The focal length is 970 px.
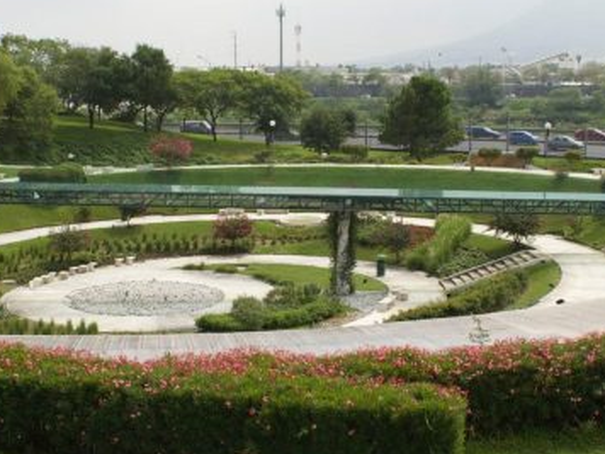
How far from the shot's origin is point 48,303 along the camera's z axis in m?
34.0

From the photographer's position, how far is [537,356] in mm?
15606

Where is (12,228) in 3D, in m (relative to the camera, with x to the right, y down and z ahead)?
(-14.51, 0.09, 47.90)

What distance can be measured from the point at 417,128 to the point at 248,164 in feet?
40.4

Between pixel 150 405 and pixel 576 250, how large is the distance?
31.8 m

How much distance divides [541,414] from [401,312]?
49.9ft

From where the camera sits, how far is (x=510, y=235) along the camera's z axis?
143ft

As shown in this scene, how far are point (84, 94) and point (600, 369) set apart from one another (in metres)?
68.2

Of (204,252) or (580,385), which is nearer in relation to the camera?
(580,385)

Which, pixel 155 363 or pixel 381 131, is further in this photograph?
pixel 381 131

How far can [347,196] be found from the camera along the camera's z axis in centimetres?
3503

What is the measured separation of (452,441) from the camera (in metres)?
12.3

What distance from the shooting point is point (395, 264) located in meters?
41.7

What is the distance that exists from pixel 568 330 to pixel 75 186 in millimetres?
21772

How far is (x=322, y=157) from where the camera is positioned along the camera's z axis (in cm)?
6453

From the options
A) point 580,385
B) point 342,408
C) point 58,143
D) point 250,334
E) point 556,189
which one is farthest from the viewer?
point 58,143

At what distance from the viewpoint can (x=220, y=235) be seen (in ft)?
146

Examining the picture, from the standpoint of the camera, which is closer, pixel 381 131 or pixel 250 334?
pixel 250 334

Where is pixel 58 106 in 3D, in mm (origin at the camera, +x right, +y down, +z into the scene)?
(-17707, -8759, 69517)

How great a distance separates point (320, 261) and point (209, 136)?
128ft

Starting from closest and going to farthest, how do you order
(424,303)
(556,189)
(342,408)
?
(342,408)
(424,303)
(556,189)

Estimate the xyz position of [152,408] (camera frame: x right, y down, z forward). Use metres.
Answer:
(-2.00, 2.41, 12.78)

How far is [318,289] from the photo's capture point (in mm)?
35006
